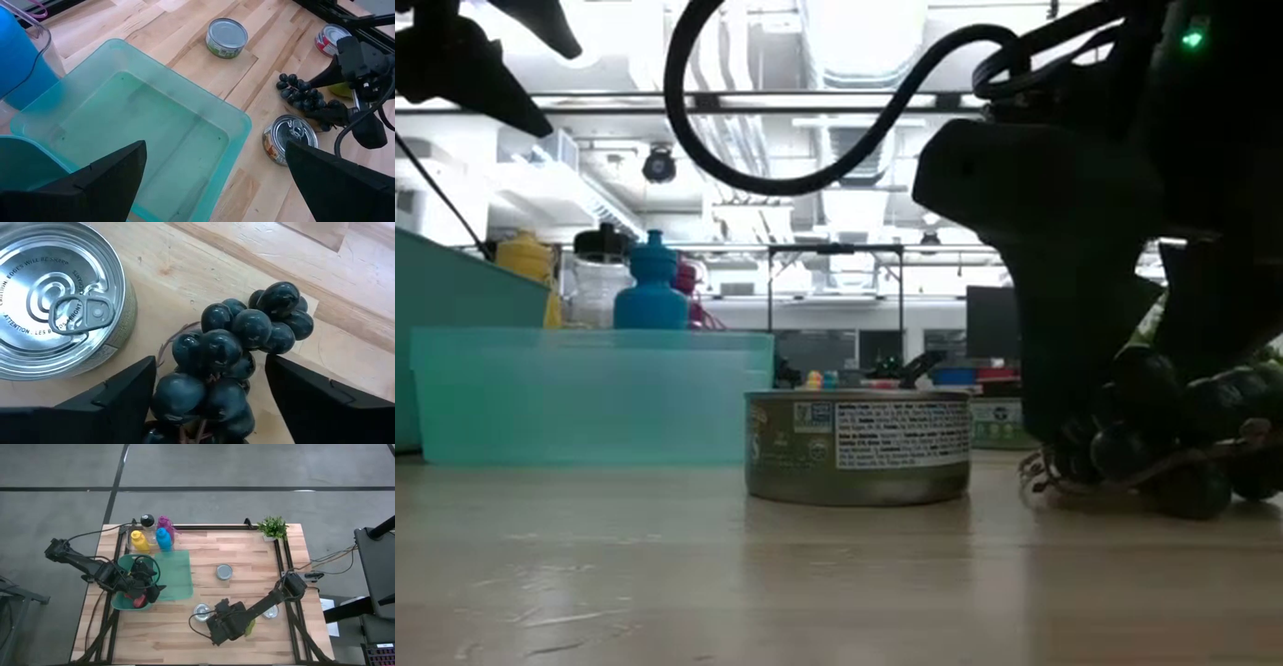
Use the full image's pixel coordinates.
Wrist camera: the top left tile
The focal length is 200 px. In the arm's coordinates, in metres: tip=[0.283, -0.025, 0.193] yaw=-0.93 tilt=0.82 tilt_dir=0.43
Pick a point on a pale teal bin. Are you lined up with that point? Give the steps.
Pale teal bin: at (142, 123)
Spot straight below the gripper: (176, 186)
Gap right in the image ≈ -0.060 m
Gap up in the image ≈ 0.096 m
Image right, in the arm's axes = (cos(yaw), sin(yaw)) = (cos(-0.93), sin(-0.93)) = (0.598, -0.802)
Image up, in the arm's axes = (-sin(yaw), cos(yaw)) = (0.802, 0.598)
Move = gap right × image right + gap up × image up = -0.060 × (0.598, -0.802) + 0.096 × (0.802, 0.598) = (0.041, 0.106) m
New position = tip + move = (0.283, -0.025) + (0.041, 0.106) = (0.324, 0.081) m
Distance to move = √(0.041² + 0.106²) = 0.114 m
Lined up (within 0.02 m)? 0.114 ≥ 0.02, so no
